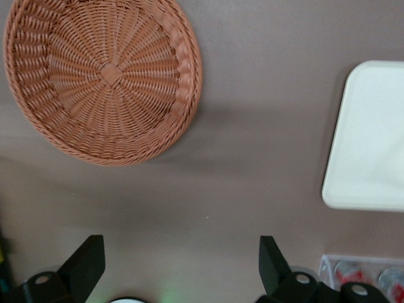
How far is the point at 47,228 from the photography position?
22.19 inches

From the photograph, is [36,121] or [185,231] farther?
[185,231]

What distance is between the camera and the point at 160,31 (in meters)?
0.41

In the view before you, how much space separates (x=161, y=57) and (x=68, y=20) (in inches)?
6.03

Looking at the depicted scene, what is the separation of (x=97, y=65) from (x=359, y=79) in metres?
0.43

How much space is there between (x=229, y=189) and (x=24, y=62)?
402 mm

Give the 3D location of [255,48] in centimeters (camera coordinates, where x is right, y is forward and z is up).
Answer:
(8.6, 42.2, 16.5)

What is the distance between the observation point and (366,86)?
43.2 cm

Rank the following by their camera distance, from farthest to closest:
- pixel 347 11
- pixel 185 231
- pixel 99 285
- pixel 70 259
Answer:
pixel 99 285 → pixel 185 231 → pixel 347 11 → pixel 70 259

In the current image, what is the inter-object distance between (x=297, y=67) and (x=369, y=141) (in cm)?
18.8

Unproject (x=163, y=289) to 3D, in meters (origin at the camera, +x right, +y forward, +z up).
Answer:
(-0.090, 0.609, -0.323)

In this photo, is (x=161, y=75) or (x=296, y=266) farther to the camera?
(x=296, y=266)

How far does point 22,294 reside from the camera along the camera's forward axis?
0.10 meters

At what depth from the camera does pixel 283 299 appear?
88 mm

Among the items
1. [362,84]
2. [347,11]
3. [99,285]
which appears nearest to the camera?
[347,11]

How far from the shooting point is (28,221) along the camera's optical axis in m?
0.56

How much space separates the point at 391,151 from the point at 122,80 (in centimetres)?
48.7

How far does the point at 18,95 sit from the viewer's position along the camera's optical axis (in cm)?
40.8

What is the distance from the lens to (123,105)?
17.58 inches

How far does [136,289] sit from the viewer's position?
0.61m

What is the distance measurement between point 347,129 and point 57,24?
509 millimetres

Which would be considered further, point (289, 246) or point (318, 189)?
point (289, 246)

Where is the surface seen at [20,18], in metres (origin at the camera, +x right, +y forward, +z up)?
(-0.254, 0.371, 0.187)
